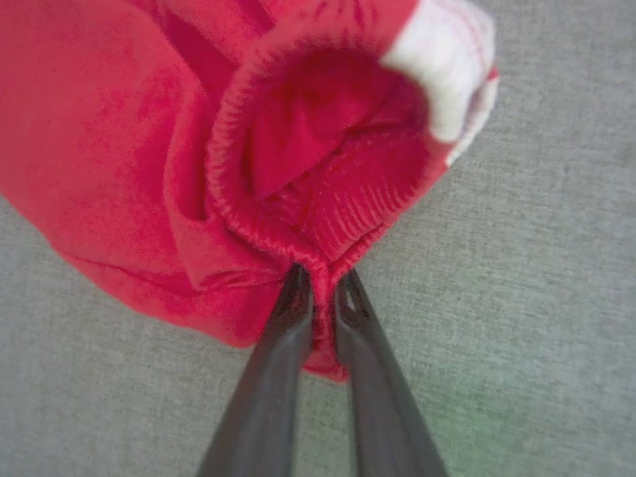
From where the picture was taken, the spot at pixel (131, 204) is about 0.098 m away.
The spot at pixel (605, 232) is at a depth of 0.092 m.
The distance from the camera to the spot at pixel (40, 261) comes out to 0.112 m.
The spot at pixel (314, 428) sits 0.101 m from the camera.
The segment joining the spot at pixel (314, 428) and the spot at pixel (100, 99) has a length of 0.123 m.
